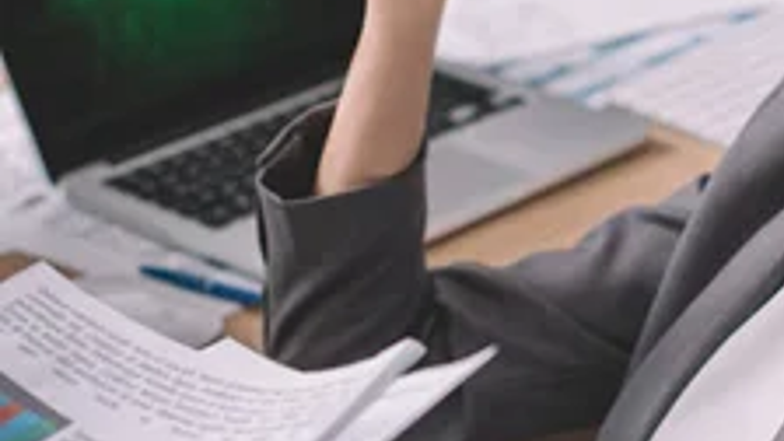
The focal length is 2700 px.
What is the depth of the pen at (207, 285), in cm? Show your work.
Edges: (138, 268), (260, 299)
Physical size parallel to the image plane ≈ 7.5 cm
Size in the image = √((260 − 138)² + (299 − 268)²) = 126 px
Distance = focal length × physical size ÷ size in the image = 2700 × 7.5 ÷ 126 = 160.7 cm
